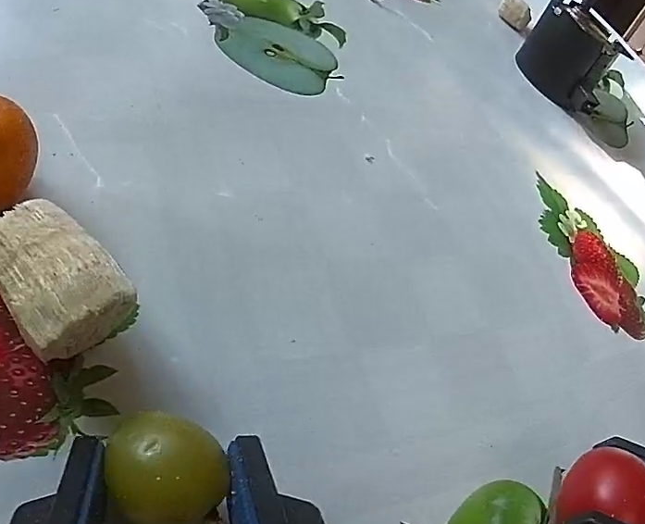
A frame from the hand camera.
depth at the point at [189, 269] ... 15.9 cm
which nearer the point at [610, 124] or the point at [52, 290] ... the point at [52, 290]
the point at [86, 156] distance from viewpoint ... 16.6 cm
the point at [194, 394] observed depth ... 13.8 cm
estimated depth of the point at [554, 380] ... 20.1 cm
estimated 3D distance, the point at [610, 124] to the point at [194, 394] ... 37.3 cm
